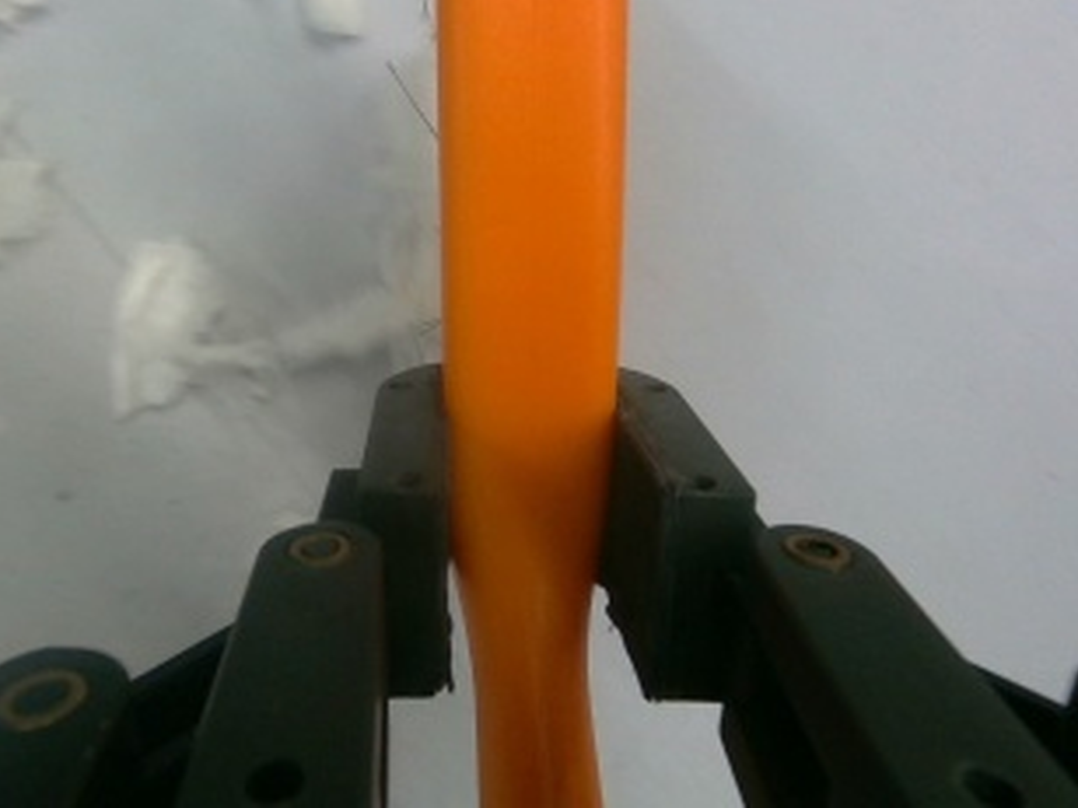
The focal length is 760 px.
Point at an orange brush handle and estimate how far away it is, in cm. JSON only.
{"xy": [530, 19], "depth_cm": 8.0}
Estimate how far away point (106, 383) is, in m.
0.191
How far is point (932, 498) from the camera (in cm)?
20.7
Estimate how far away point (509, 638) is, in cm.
9.6
